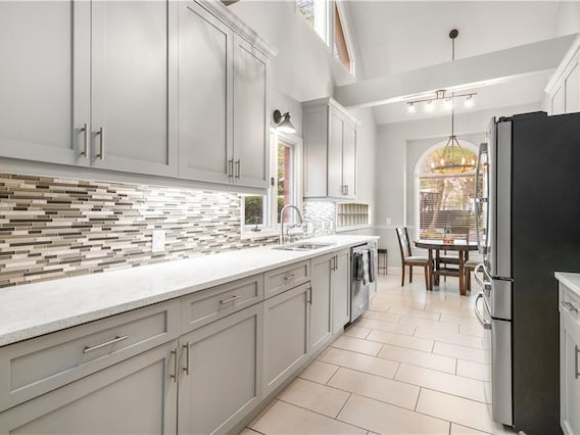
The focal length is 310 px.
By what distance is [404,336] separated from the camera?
319 cm

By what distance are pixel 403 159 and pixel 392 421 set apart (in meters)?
5.47

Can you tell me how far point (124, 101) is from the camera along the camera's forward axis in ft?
4.84

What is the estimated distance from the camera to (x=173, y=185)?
1765 mm

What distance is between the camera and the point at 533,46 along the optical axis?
3541mm

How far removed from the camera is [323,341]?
2.77 m

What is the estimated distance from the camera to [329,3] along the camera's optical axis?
460 cm

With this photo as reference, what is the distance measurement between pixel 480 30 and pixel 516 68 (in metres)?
1.48

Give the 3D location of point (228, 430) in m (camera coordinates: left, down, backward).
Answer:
(0.32, 1.11, -1.65)

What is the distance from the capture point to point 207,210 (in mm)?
2426

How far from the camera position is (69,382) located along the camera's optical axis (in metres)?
1.03

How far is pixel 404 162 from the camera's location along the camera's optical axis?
6470 mm

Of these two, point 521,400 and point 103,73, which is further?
point 521,400

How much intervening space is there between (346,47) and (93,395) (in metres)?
5.66

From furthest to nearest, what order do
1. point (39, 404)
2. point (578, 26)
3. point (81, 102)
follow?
1. point (578, 26)
2. point (81, 102)
3. point (39, 404)

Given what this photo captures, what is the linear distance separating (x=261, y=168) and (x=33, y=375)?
179 cm

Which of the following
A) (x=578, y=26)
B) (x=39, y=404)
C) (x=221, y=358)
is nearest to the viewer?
(x=39, y=404)

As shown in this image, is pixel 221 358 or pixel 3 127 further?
pixel 221 358

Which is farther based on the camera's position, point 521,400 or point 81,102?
point 521,400

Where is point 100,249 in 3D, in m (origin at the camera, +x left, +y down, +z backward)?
(1.00, 0.17, -1.71)

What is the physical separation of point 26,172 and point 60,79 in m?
0.38

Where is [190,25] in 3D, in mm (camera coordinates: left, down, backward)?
(565, -1101, -1822)

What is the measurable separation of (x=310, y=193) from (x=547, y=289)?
248 centimetres
